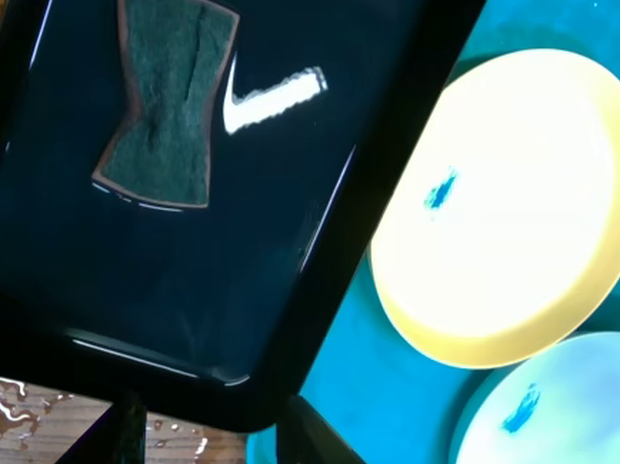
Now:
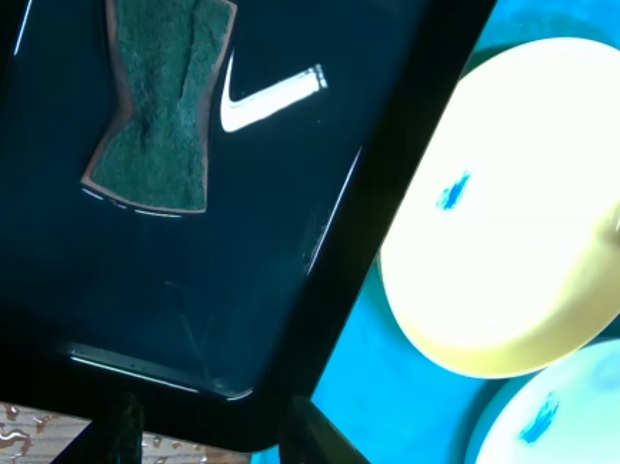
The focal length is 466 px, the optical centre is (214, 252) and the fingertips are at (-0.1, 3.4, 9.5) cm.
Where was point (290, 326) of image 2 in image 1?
[284, 317]
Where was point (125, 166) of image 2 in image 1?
[133, 163]
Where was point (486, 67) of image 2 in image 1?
[471, 75]
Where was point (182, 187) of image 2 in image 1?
[186, 183]
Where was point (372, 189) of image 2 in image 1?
[363, 187]
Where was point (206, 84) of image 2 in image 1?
[210, 88]
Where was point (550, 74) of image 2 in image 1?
[531, 83]
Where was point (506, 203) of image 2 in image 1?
[491, 203]
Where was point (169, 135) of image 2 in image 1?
[175, 135]
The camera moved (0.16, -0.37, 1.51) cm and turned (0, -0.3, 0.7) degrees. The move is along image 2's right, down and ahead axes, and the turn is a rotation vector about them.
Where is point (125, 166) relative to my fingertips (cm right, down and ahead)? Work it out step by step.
In image 1: (133, 163)
Lens distortion: small
Without the rotation = (133, 163) rotated by (0, 0.3, -0.7) degrees = (134, 164)
Disparity in x = 134 - 125 = 9 px, too small to triangulate
Estimated depth ~ 19.3 cm
Right of the camera = (x - centre x) * depth / focal length = (125 - 214) * 19.3 / 466 = -3.7 cm
Down from the camera = (y - centre y) * depth / focal length = (166 - 252) * 19.3 / 466 = -3.6 cm
Offset = (right, down, depth) - fingertips = (-3.7, -3.6, 19.3) - (-0.1, 3.4, 9.5) = (-3.6, -7.0, 9.8) cm
Between the fingers? no
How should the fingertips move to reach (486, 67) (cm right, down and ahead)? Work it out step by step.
In image 1: (471, 75)
Lens distortion: small
Without the rotation = (471, 75) rotated by (0, 0.3, -0.7) degrees = (472, 71)
Disparity in x = 472 - 486 = -14 px
Pixels from centre = 472 - 214 = 258 px
Depth = (focal length * move right - pixels from centre * move ahead) / disparity = (466 * 0.16 - 258 * 1.51) / (-14) = (74.56 - 389.58) / (-14) = -315.02 / (-14) = 22.5 cm
Right of the camera ~ 13.3 cm
Down from the camera ~ -9.1 cm
Offset = (right, down, depth) - fingertips = (13.3, -9.1, 22.5) - (-0.1, 3.4, 9.5) = (13.4, -12.5, 13.0) cm
Between the fingers? no
